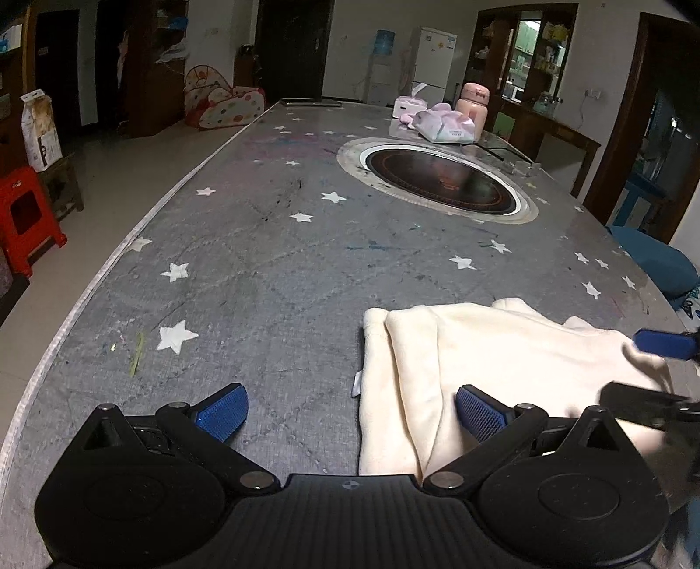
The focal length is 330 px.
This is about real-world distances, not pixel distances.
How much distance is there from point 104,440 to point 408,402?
126 millimetres

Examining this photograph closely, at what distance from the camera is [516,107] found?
5.557ft

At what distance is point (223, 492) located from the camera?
0.177 ft

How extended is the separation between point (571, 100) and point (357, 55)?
297.0 cm

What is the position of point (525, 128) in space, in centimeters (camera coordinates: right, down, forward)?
(117.3, -122.1, 173.3)

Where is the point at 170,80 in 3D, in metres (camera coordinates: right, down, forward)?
(-2.014, -2.517, 2.521)

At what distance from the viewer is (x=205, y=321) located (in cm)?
18.7

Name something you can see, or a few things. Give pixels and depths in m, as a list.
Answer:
- round black cooktop [437,179]: 0.437 m
- pink jar [472,107]: 0.619 m
- long grey table [262,271]: 0.229 m
- tissue pack [446,124]: 0.572 m
- cream garment [481,350]: 0.171 m
- small white tag [356,385]: 0.168 m

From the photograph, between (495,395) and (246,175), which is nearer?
(495,395)

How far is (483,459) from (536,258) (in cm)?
30.6

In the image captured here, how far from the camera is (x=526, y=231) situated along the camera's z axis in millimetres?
354

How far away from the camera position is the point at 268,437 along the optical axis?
0.14m

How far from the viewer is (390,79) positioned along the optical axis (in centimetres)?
368.0

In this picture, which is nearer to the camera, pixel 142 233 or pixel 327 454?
pixel 327 454

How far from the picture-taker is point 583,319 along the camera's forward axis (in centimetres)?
24.5

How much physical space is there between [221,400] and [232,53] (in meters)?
4.33

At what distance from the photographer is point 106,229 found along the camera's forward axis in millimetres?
1351

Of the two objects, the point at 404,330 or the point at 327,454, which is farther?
the point at 404,330
